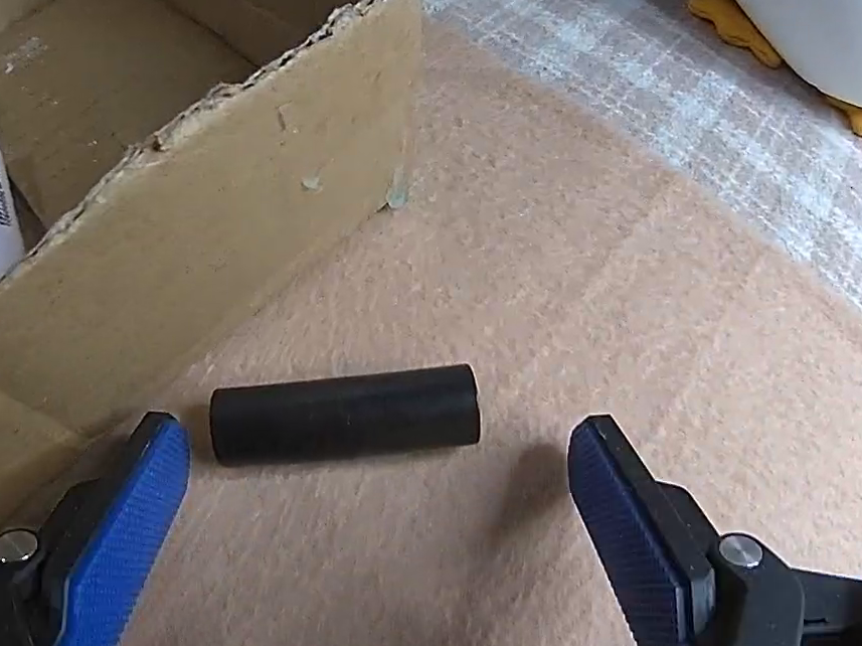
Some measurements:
Query: Which way should a virtual pan shift the view, left or right, so that the cardboard box at x=210, y=154 drifts toward the centre?
Result: left
Query: Which way should the camera pan to push the cardboard box at x=210, y=154 further from the centre of the view, right or left?
Result: right
